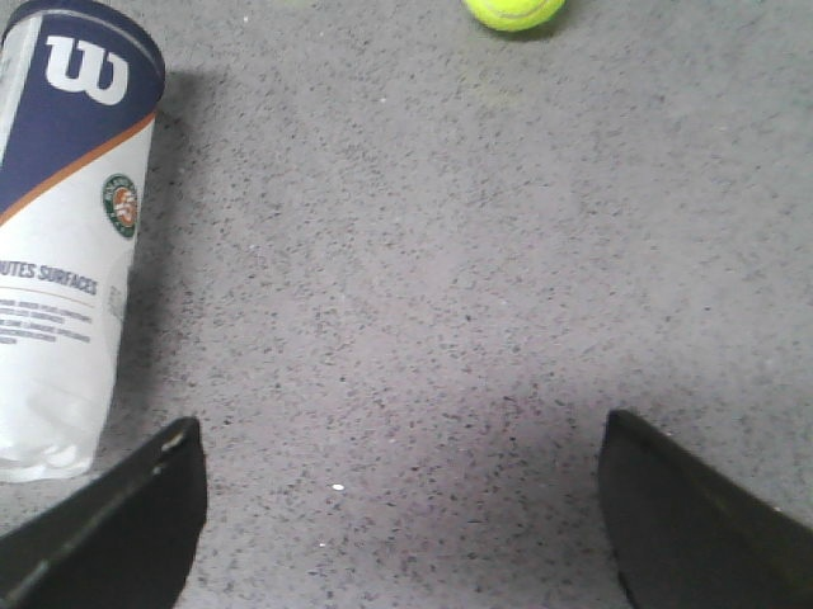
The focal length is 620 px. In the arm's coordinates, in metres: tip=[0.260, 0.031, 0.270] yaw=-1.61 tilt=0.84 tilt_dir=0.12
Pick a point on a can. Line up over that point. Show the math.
Can: pixel (83, 70)
Where the gripper would land: (486, 537)
Gap right in the picture ≈ -0.163 m
Gap up in the picture ≈ 0.204 m
Picture right, in the arm's axes = (cos(yaw), sin(yaw)) = (cos(-1.61), sin(-1.61)) = (-0.039, -0.999)
Picture up, in the arm's axes = (-sin(yaw), cos(yaw)) = (0.999, -0.039)
Move = gap right * picture right + gap up * picture up = -0.163 * (-0.039, -0.999) + 0.204 * (0.999, -0.039) = (0.210, 0.155) m
Target = tip + move = (0.260, 0.031) + (0.210, 0.155) = (0.470, 0.186) m
Length of the move = sqrt(0.210^2 + 0.155^2) = 0.261 m
Already lined up (within 0.02 m)? 0.261 >= 0.02, so no
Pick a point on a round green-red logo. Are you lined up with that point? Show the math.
Round green-red logo: pixel (120, 196)
Where the gripper would land: (486, 537)
Gap right in the picture ≈ -0.154 m
Gap up in the picture ≈ 0.153 m
Picture right, in the arm's axes = (cos(yaw), sin(yaw)) = (cos(-1.61), sin(-1.61)) = (-0.039, -0.999)
Picture up, in the arm's axes = (-sin(yaw), cos(yaw)) = (0.999, -0.039)
Move = gap right * picture right + gap up * picture up = -0.154 * (-0.039, -0.999) + 0.153 * (0.999, -0.039) = (0.159, 0.148) m
Target = tip + move = (0.260, 0.031) + (0.159, 0.148) = (0.419, 0.179) m
Length of the move = sqrt(0.159^2 + 0.148^2) = 0.217 m
Lined up (within 0.02 m)? 0.217 >= 0.02, so no
